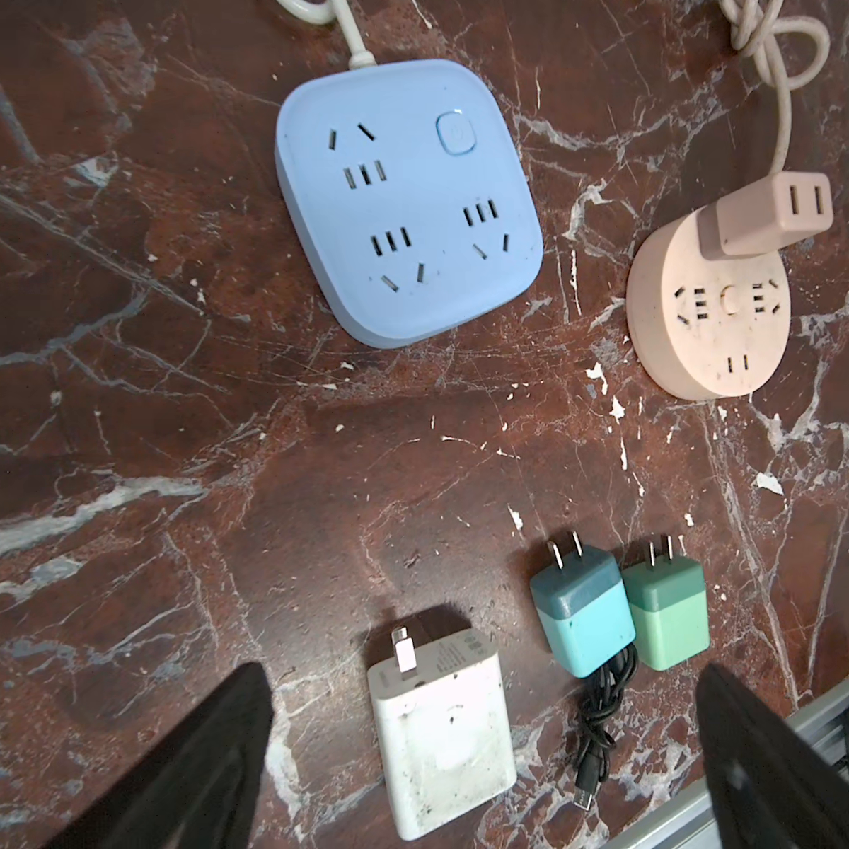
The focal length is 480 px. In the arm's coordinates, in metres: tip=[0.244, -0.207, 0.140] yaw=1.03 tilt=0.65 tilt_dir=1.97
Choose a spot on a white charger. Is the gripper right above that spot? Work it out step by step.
White charger: at (439, 702)
Where the gripper would land: (365, 559)
Error right in the image: about 0.025 m
Error up in the image: about -0.051 m
Image right, in the arm's axes = (cos(yaw), sin(yaw)) = (cos(1.03), sin(1.03)) = (0.515, 0.857)
Image up, in the arm's axes = (-sin(yaw), cos(yaw)) = (-0.857, 0.515)
Move = error right * image right + error up * image up = 0.025 * (0.515, 0.857) + (-0.051) * (-0.857, 0.515) = (0.057, -0.005) m
Target = tip + move = (0.244, -0.207) + (0.057, -0.005) = (0.301, -0.212) m
Length of the move = sqrt(0.057^2 + (-0.005)^2) = 0.057 m
Lined up (within 0.02 m)? 0.057 >= 0.02, so no
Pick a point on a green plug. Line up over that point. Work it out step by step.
Green plug: at (665, 585)
Where the gripper would land: (365, 559)
Error right in the image: about 0.151 m
Error up in the image: about -0.022 m
Image right, in the arm's axes = (cos(yaw), sin(yaw)) = (cos(1.03), sin(1.03)) = (0.515, 0.857)
Image up, in the arm's axes = (-sin(yaw), cos(yaw)) = (-0.857, 0.515)
Move = error right * image right + error up * image up = 0.151 * (0.515, 0.857) + (-0.022) * (-0.857, 0.515) = (0.097, 0.118) m
Target = tip + move = (0.244, -0.207) + (0.097, 0.118) = (0.341, -0.089) m
Length of the move = sqrt(0.097^2 + 0.118^2) = 0.153 m
Already lined up (within 0.02 m)? 0.153 >= 0.02, so no
